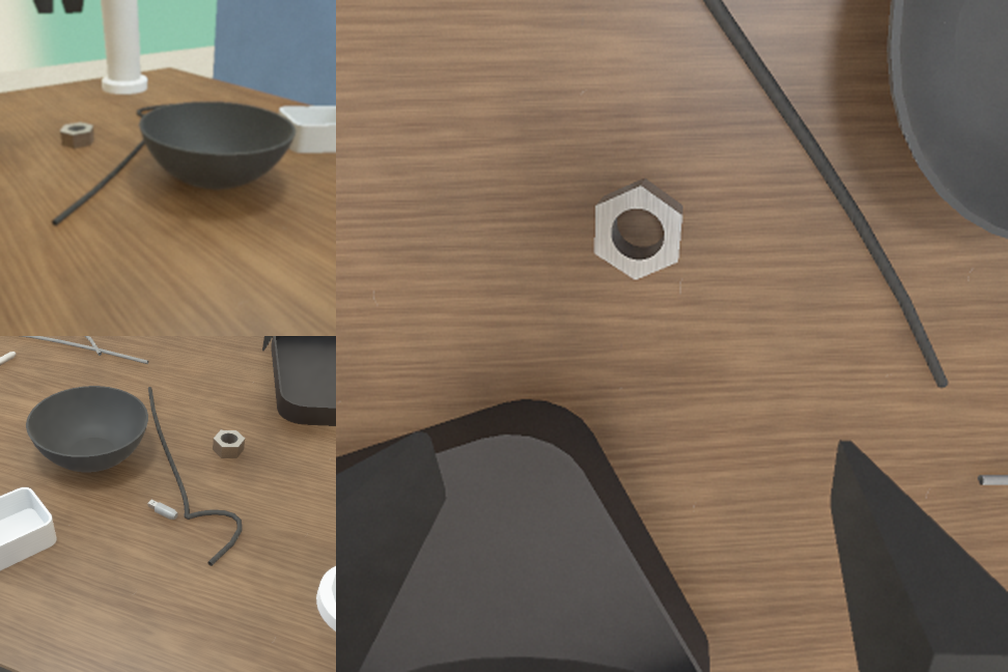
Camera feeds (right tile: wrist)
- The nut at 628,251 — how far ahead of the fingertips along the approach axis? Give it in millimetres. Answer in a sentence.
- Projected onto the approach axis, the distance from the fingertips to the nut at 628,251 comes to 147 millimetres.
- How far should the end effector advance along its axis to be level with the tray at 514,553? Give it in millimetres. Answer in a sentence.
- The forward offset of the tray at 514,553 from the gripper's fingertips along the approach axis is 148 millimetres.
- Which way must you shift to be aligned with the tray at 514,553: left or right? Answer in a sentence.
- Relative to the end effector, the tray at 514,553 falls on the left.
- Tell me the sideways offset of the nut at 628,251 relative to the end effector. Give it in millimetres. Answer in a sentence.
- In the left-right direction, the nut at 628,251 is displaced from the claw by 28 millimetres left.
